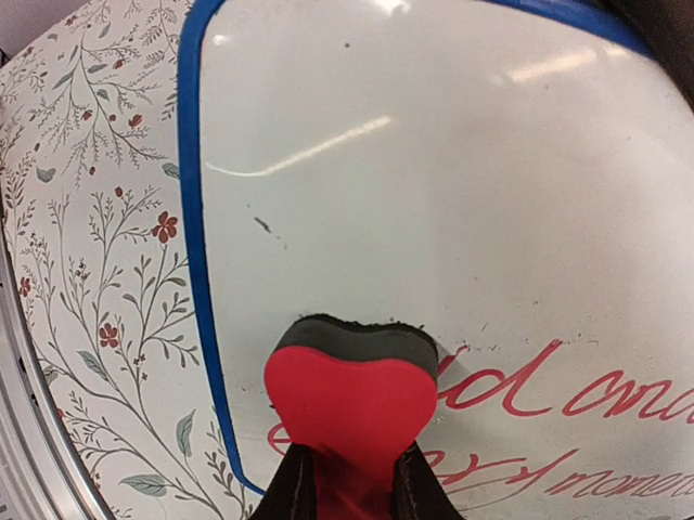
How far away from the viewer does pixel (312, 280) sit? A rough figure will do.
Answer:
Approximately 0.08 meters
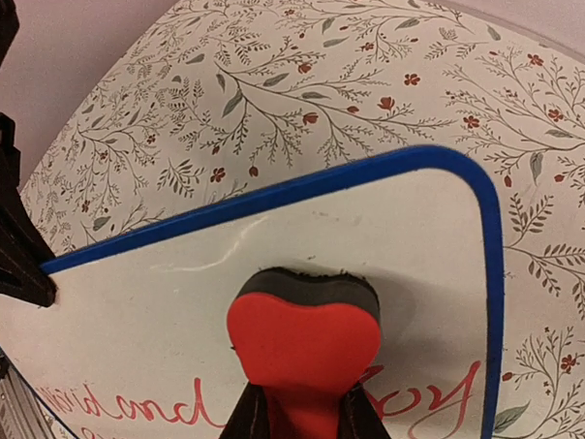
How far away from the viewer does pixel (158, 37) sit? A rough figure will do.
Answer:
Approximately 0.48 meters
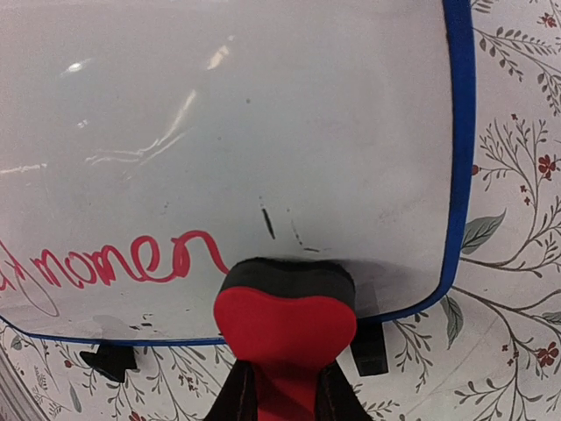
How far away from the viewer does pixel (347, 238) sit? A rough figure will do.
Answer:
Approximately 0.08 meters
